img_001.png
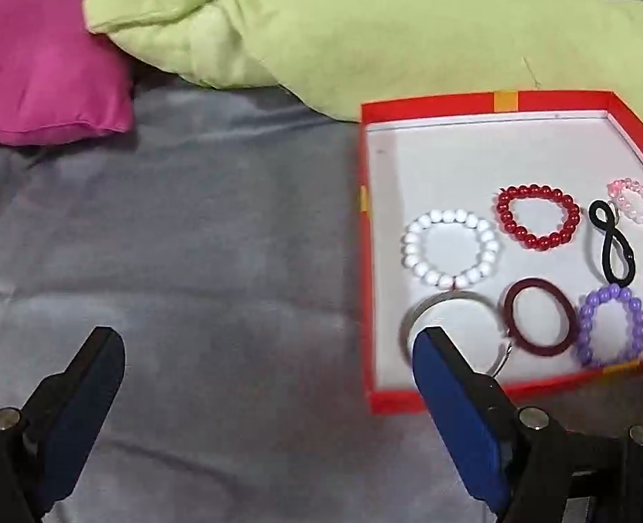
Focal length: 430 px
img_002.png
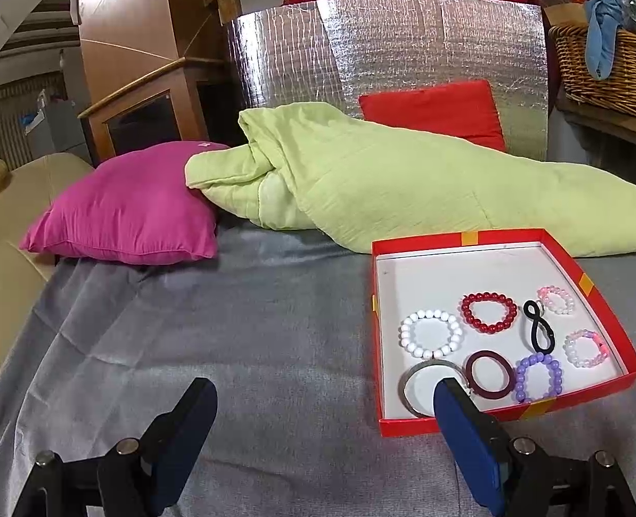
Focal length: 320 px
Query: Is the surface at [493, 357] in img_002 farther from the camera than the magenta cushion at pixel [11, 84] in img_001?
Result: no
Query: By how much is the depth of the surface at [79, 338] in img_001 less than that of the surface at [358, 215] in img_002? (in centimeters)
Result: 17 cm
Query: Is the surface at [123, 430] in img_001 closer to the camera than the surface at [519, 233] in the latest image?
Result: yes
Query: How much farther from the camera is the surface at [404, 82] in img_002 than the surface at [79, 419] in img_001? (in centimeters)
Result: 76 cm
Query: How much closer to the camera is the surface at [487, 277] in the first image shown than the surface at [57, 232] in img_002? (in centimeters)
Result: 17 cm
